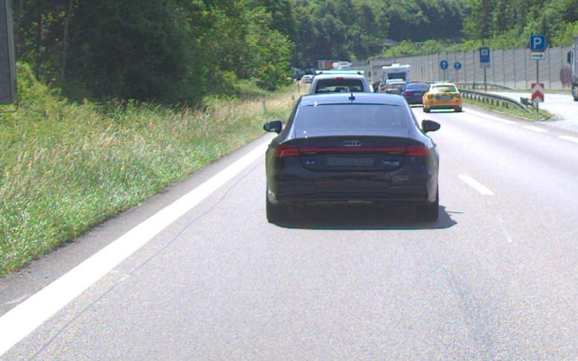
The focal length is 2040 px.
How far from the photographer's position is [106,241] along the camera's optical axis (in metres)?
19.4

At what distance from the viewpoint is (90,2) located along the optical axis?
65195mm

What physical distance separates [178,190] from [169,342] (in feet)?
55.0

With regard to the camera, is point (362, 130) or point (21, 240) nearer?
point (21, 240)

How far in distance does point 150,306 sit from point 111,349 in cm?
221

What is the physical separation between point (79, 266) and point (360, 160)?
197 inches

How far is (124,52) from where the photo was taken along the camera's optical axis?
65.7 meters

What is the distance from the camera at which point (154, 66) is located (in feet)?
215

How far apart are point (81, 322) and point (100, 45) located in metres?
53.0

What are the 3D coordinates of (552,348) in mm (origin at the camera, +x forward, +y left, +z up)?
(11797, -1521, -965)

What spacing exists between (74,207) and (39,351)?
25.5 feet

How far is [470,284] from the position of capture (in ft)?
49.6

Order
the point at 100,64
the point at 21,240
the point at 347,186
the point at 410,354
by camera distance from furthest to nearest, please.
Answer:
the point at 100,64 → the point at 347,186 → the point at 21,240 → the point at 410,354

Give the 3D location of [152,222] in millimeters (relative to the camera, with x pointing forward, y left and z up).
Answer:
(21986, 1470, -450)

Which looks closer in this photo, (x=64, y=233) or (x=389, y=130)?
(x=64, y=233)

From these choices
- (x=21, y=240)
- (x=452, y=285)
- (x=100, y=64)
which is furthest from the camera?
(x=100, y=64)

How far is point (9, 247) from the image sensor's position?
53.2 feet

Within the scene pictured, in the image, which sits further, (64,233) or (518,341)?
(64,233)

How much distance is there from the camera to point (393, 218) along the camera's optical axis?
897 inches

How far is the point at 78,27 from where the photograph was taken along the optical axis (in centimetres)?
6655

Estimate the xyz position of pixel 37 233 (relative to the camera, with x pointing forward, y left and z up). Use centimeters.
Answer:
(1716, 211, -44)

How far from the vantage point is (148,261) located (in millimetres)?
17336

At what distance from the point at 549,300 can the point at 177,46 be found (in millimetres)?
52081
